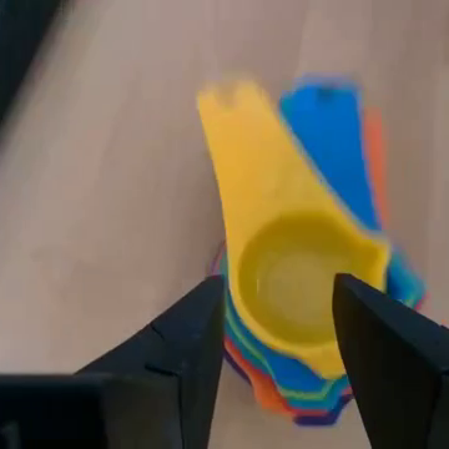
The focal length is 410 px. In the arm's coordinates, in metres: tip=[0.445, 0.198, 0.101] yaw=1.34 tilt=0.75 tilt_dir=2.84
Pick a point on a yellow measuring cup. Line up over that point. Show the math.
Yellow measuring cup: pixel (298, 242)
Spot straight below the gripper: (266, 322)
Gap right in the image ≈ 0.013 m
Gap up in the image ≈ 0.031 m
Image right, in the arm's axes = (cos(yaw), sin(yaw)) = (cos(1.34), sin(1.34)) = (0.229, 0.973)
Image up, in the arm's axes = (-sin(yaw), cos(yaw)) = (-0.973, 0.229)
Move = gap right * image right + gap up * image up = 0.013 * (0.229, 0.973) + 0.031 * (-0.973, 0.229) = (-0.027, 0.020) m
New position = tip + move = (0.445, 0.198) + (-0.027, 0.020) = (0.418, 0.218) m
Distance to move = sqrt((-0.027)^2 + 0.020^2) = 0.034 m
Already lined up (within 0.02 m)? 0.034 >= 0.02, so no
